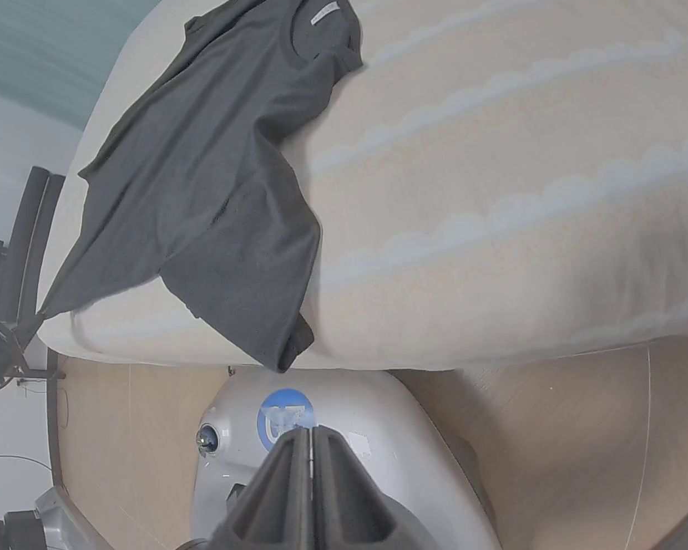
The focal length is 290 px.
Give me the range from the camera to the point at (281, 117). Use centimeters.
It's about 19.5 cm away.
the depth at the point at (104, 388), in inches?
42.4 in or so.
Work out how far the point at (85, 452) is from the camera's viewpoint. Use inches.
That's 44.1 in.
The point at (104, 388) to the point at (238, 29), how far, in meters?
About 1.600 m.
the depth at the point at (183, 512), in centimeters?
Somewhere near 69.9 cm.
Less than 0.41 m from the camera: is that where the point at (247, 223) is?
yep
